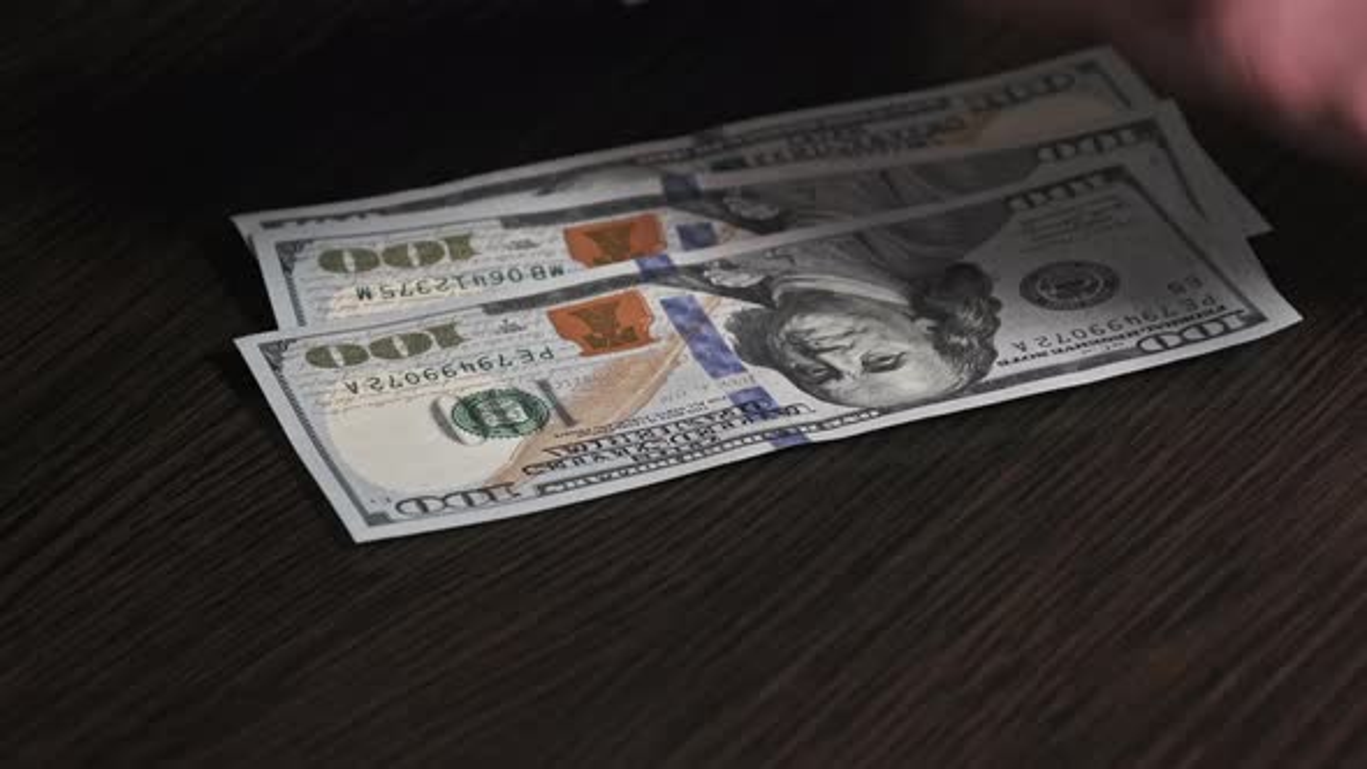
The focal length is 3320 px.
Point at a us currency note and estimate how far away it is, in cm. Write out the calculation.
Pixel: (749, 346)
Endpoints: (286, 429), (1240, 244)
Apparent size = √((1240 − 286)² + (429 − 244)²) = 972 px
True size ≈ 15.0 cm
Depth = focal length × true size / apparent size = 3320 × 15.0 / 972 = 51.2 cm
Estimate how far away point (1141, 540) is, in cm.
47.7
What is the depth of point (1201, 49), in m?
0.554
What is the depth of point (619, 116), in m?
0.582
